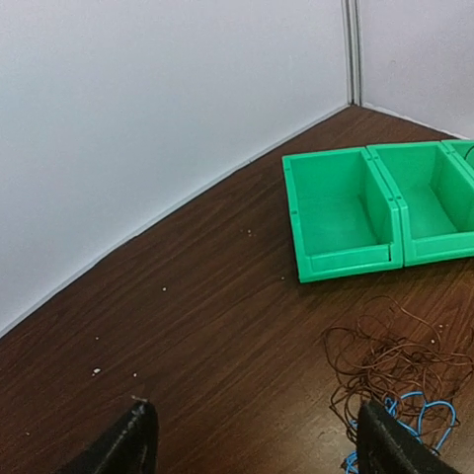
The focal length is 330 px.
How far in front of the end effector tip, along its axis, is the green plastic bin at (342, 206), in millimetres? 390 millimetres
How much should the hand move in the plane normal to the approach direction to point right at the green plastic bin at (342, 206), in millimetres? Right 124 millimetres; down 54 millimetres
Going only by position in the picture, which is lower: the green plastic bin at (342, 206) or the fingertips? The fingertips
